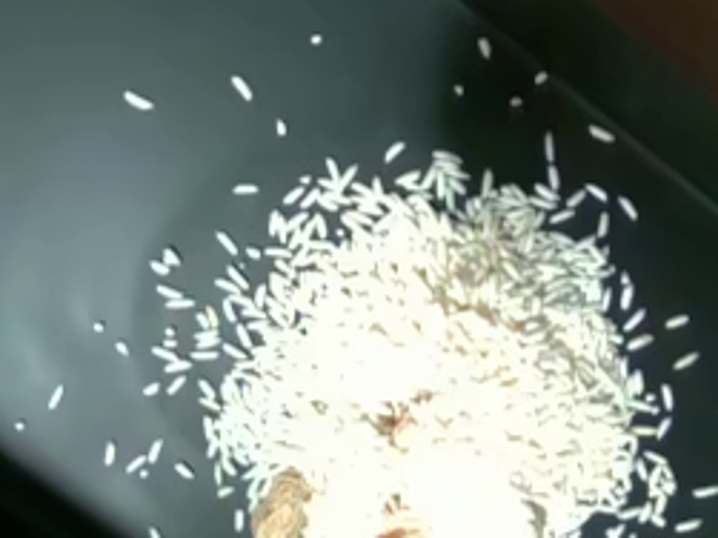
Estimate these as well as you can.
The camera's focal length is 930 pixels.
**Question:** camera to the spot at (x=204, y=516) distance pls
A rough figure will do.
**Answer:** Somewhere near 24 centimeters.

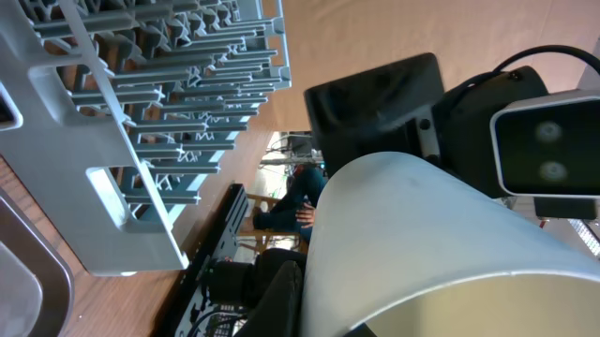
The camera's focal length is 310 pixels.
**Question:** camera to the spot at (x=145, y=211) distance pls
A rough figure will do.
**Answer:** Somewhere near 24 centimeters.

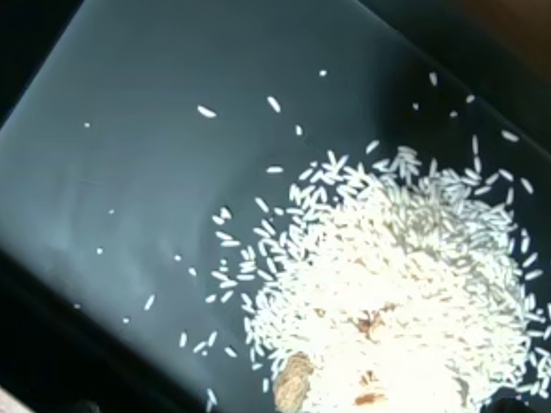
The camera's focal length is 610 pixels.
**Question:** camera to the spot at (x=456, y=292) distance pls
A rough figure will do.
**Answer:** Somewhere near 22 centimeters.

